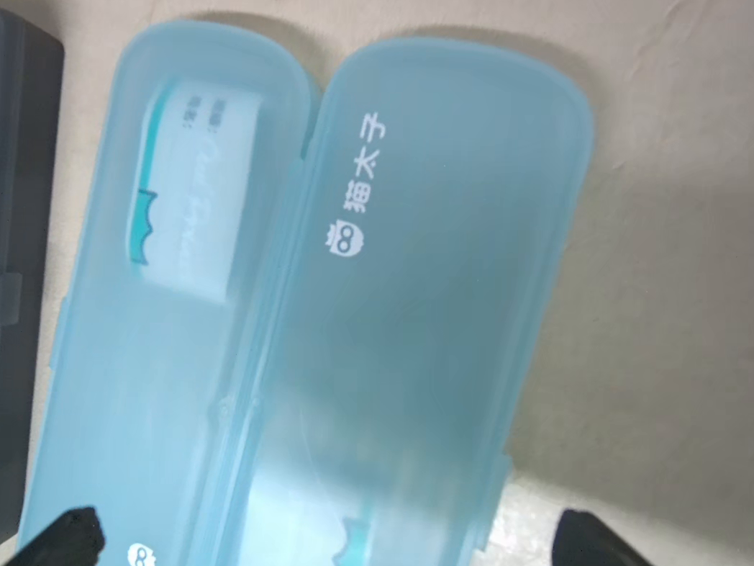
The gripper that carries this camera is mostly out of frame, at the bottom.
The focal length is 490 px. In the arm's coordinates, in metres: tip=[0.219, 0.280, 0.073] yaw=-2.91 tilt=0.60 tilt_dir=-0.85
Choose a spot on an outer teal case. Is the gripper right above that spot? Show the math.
Outer teal case: at (421, 325)
Where the gripper would land: (380, 466)
Gap right in the image ≈ 0.012 m
Gap up in the image ≈ 0.038 m
Image right, in the arm's axes = (cos(yaw), sin(yaw)) = (cos(-2.91), sin(-2.91)) = (-0.973, -0.230)
Image up, in the arm's axes = (-sin(yaw), cos(yaw)) = (0.230, -0.973)
Move = gap right × image right + gap up × image up = 0.012 × (-0.973, -0.230) + 0.038 × (0.230, -0.973) = (-0.003, -0.040) m
Goal = tip + move = (0.219, 0.280) + (-0.003, -0.040) = (0.216, 0.240) m
Length of the move = √((-0.003)² + (-0.040)²) = 0.040 m
Lined up (within 0.02 m)? 0.040 ≥ 0.02, so no
